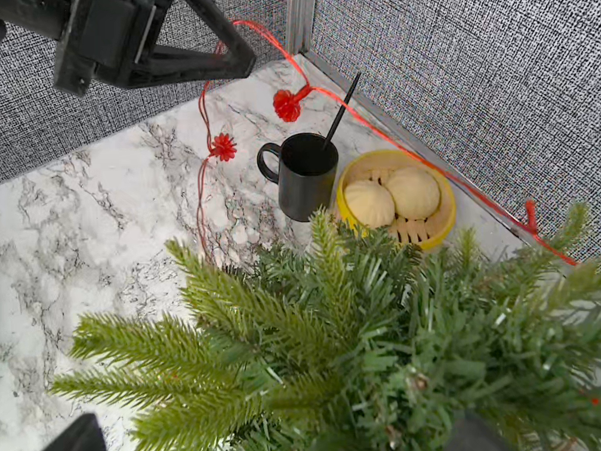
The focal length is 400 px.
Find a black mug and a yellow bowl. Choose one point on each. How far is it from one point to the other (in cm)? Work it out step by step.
Black mug: at (306, 158), depth ≈ 59.7 cm
Yellow bowl: at (373, 166), depth ≈ 61.9 cm
Gap in the image plane ≈ 10.6 cm
Depth gap = 61.9 - 59.7 = 2.2 cm
Straight-line distance = √(gap in the image plane² + depth gap²) = √(10.6² + 2.2²) = 10.8 cm
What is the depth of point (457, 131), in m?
0.66
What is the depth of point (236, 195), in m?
0.65
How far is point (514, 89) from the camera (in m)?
0.55
